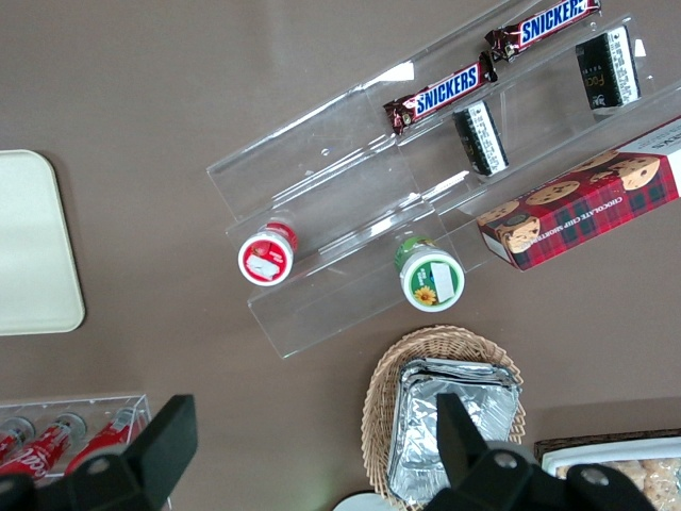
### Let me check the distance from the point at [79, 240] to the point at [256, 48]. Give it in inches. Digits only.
13.7

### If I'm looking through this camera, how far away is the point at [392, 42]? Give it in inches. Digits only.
20.4

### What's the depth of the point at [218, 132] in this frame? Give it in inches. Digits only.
21.4

